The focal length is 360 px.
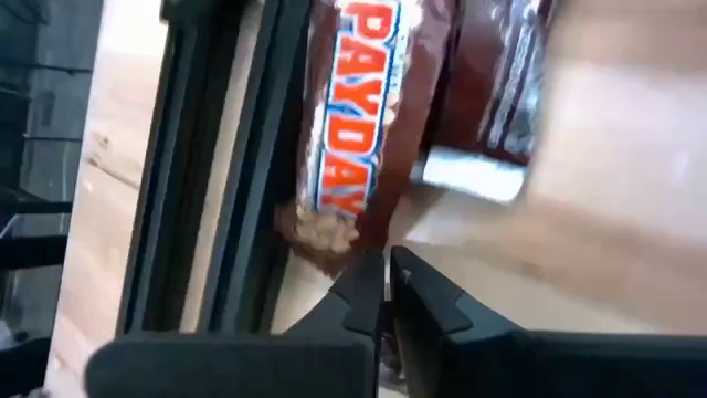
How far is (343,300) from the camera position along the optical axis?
0.229 ft

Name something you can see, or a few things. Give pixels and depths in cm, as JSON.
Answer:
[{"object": "maroon-brown PayDay candy bar", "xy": [351, 122], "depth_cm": 9.6}]

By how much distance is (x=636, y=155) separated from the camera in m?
0.08

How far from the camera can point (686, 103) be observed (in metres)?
0.08

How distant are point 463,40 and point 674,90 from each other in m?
0.05

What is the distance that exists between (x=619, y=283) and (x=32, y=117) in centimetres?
334.4

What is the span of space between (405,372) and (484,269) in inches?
1.43

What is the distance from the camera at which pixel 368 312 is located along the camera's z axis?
0.07 metres

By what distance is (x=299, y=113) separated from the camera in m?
0.12

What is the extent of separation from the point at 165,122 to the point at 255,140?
0.186 feet

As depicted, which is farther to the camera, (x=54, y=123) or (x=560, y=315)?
(x=54, y=123)

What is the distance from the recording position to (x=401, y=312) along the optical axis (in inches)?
3.41

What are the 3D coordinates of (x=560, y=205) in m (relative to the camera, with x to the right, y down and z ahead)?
(0.053, 0.001, 0.091)

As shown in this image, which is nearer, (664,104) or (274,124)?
(664,104)

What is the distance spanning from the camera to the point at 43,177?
7.643 ft

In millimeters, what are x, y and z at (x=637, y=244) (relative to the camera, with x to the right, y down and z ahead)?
(66, 10, 83)

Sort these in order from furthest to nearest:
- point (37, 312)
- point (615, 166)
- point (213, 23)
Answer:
point (37, 312)
point (213, 23)
point (615, 166)

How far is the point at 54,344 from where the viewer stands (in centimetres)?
24.6
